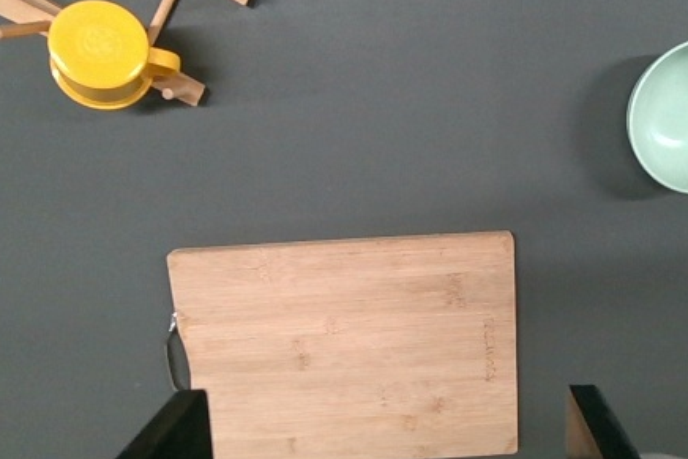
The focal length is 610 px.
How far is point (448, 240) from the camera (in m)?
0.583
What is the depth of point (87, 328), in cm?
60.8
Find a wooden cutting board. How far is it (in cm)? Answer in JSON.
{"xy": [346, 350], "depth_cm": 60.4}
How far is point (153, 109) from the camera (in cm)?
56.2
